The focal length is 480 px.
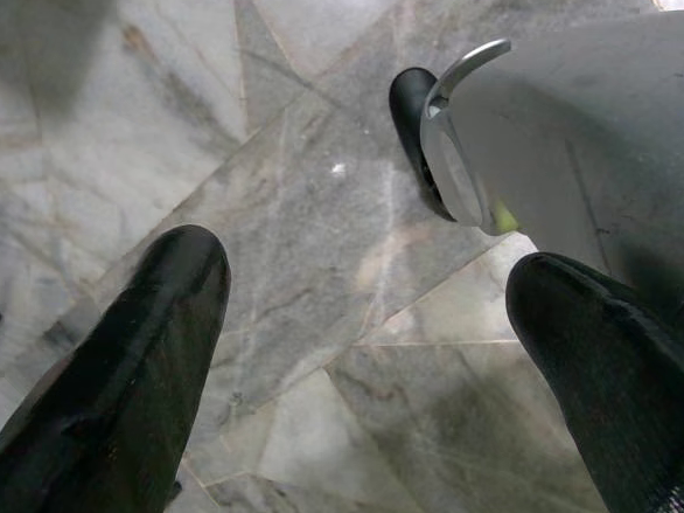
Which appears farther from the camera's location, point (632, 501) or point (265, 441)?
point (265, 441)

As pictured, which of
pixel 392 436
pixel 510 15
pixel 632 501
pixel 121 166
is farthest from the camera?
pixel 392 436

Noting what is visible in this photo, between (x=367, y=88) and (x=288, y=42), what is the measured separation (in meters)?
0.106

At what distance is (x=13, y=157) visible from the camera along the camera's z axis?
64.6 cm

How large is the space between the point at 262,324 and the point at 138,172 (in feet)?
0.875

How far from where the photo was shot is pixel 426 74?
0.540 metres

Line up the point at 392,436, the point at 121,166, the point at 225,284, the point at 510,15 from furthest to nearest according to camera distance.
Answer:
1. the point at 392,436
2. the point at 121,166
3. the point at 510,15
4. the point at 225,284

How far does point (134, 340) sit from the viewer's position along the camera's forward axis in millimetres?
64

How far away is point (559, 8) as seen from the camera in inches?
20.15

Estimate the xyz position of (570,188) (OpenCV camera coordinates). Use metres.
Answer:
(0.058, -0.017, 0.120)

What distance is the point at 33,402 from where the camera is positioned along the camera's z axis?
56 mm

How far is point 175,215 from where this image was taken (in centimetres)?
64.2

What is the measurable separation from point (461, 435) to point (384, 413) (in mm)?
117

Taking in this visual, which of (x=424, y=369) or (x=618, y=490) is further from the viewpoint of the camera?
(x=424, y=369)

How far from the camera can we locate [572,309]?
0.081m

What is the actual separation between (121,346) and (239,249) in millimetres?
596

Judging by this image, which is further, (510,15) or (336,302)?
(336,302)

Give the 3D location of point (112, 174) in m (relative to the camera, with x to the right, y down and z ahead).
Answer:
(-0.308, -0.110, 0.635)

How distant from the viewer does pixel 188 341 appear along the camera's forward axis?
0.078 metres

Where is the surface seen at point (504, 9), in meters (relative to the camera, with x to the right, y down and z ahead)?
(0.182, -0.275, 0.518)

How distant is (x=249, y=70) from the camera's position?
56.7 centimetres

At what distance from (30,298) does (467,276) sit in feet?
2.128

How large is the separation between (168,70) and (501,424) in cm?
65.6
